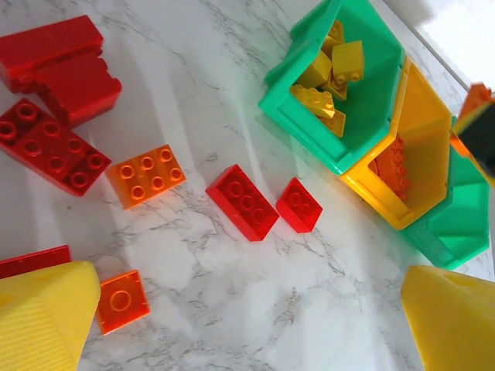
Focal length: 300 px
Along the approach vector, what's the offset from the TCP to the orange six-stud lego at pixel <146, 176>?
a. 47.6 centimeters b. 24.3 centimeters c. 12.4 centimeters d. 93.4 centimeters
c

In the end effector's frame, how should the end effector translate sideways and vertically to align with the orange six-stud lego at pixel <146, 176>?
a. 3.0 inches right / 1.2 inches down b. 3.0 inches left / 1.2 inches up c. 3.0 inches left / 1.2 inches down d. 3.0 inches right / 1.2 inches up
c

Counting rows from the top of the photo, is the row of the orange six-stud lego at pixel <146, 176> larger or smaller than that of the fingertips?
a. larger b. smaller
b

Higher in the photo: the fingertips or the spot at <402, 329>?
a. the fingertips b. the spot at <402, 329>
a

